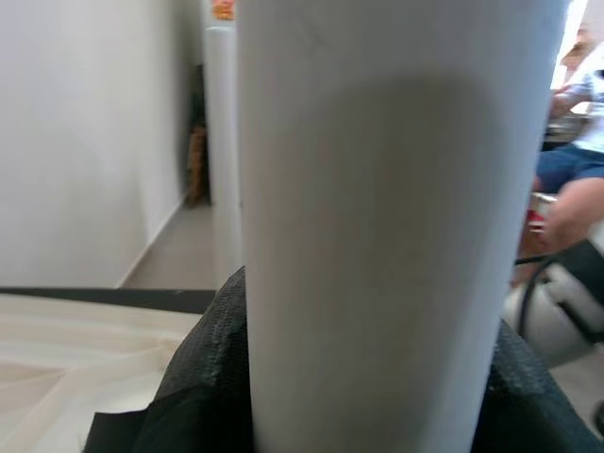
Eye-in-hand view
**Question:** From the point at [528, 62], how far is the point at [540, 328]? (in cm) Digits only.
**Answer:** 25.3

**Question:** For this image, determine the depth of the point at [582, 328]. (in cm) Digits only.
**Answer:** 24.2

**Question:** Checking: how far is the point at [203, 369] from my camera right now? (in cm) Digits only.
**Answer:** 6.2

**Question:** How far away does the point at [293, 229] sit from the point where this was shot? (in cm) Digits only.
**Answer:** 6.0

